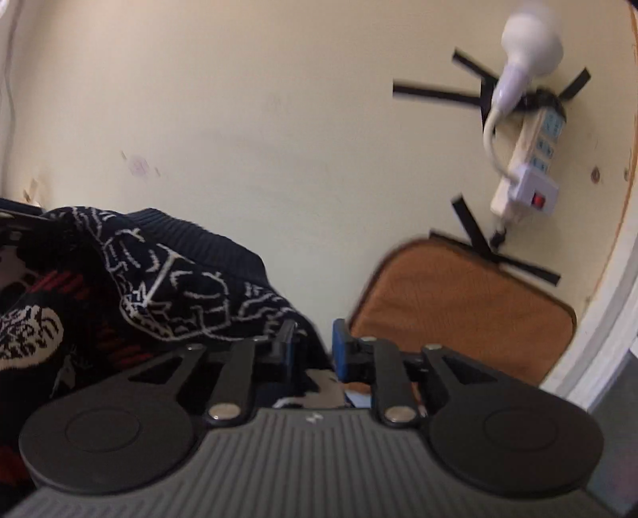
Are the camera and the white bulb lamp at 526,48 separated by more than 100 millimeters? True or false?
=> true
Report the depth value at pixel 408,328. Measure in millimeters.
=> 333 millimeters
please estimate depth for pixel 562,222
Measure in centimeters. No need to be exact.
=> 28 centimeters
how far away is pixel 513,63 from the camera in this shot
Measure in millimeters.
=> 198 millimeters
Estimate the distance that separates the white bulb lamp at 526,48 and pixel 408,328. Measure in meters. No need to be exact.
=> 0.35 meters
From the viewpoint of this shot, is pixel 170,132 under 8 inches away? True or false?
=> false
